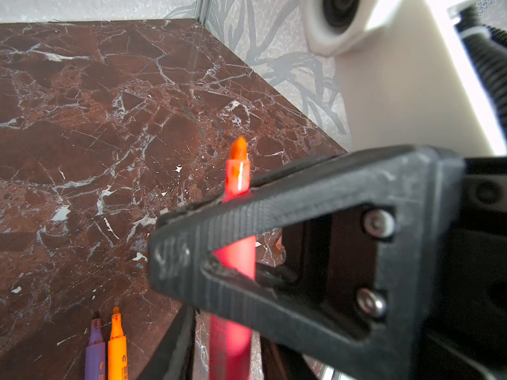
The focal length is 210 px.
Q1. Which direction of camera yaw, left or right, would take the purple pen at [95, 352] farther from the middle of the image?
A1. right

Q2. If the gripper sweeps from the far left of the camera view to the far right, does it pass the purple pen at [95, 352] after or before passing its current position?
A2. before

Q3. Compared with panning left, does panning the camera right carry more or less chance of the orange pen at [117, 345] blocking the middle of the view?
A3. less

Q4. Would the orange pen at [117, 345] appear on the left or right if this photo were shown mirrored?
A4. right

